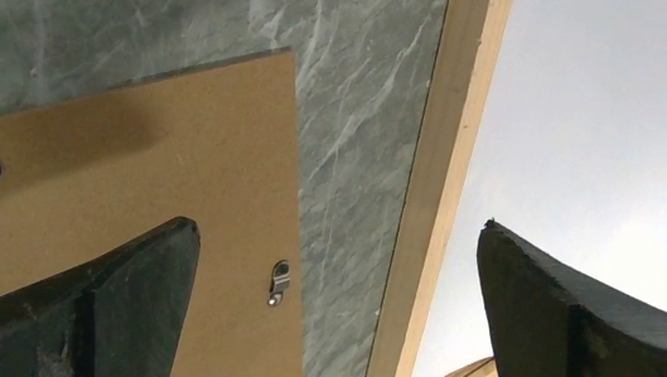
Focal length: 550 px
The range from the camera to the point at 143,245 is 0.120 metres.
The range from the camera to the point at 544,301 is 0.095 metres.
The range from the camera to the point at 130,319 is 0.108 metres.
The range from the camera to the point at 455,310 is 0.345 metres.
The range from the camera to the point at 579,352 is 0.081 metres.
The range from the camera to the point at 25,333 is 0.076 metres.
